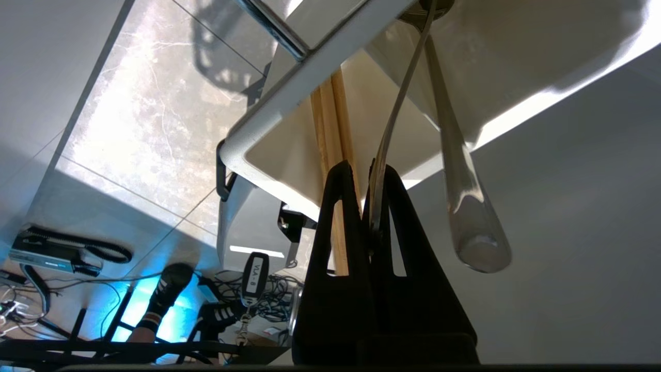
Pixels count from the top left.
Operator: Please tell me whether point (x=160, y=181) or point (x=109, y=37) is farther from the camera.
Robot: point (x=160, y=181)
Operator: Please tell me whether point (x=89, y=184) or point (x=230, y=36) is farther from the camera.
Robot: point (x=89, y=184)
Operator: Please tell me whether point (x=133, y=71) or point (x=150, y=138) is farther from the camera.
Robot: point (x=150, y=138)
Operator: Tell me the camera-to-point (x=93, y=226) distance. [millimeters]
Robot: 1192
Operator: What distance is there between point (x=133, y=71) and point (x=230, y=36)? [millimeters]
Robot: 254
